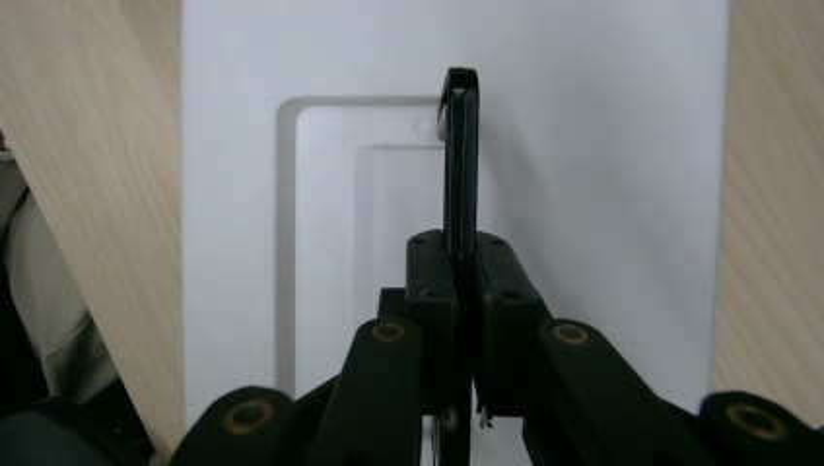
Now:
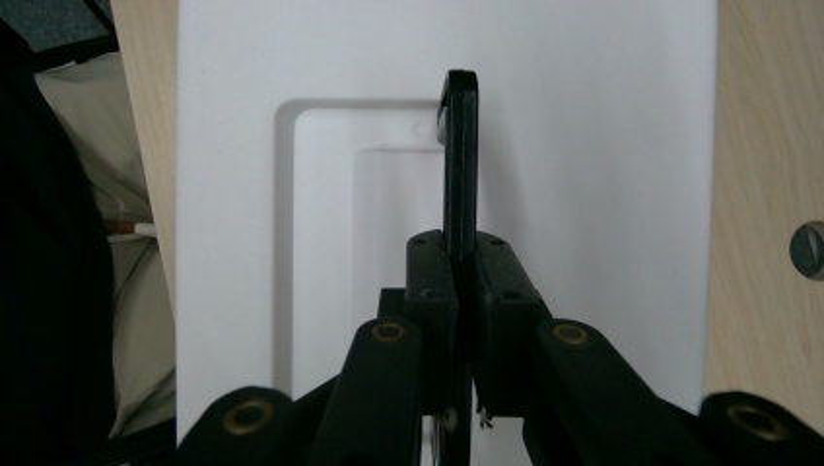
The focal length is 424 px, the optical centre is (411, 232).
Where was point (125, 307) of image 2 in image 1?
[18, 239]
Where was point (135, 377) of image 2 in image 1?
[50, 319]
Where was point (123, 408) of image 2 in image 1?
[47, 360]
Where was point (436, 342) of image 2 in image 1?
on the gripper
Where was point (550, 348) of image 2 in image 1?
on the gripper
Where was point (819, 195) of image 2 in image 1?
out of view
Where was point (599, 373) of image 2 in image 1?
on the gripper
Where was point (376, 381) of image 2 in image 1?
on the gripper
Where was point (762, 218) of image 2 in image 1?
out of view
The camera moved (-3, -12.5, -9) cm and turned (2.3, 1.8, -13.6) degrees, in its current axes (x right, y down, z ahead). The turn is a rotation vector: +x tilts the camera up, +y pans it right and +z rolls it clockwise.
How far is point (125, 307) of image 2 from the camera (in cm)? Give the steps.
Match in image 1: (18, 239)
Lens distortion: small
Corrected for the turn = (18, 239) rotated by (-2.3, -1.8, 13.6) degrees = (2, 160)
Parallax in y = 160 − 307 = -147 px
Pixels from centre = 160 − 232 = -72 px
Depth = (focal length × move down − pixels from centre × move ahead) / parallax = (424 × (-12.5) − (-72) × (-9)) / (-147) = (-5300 − 648) / (-147) = -5948 / (-147) = 40.5 cm
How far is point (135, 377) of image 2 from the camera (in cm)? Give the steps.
Match in image 1: (50, 319)
Lens distortion: small
Corrected for the turn = (50, 319) rotated by (-2.3, -1.8, 13.6) degrees = (12, 247)
Parallax in y = 247 − 377 = -130 px
Pixels from centre = 247 − 232 = 15 px
Depth = (focal length × move down − pixels from centre × move ahead) / parallax = (424 × (-12.5) − 15 × (-9)) / (-130) = (-5300 − (-135)) / (-130) = -5165 / (-130) = 39.7 cm
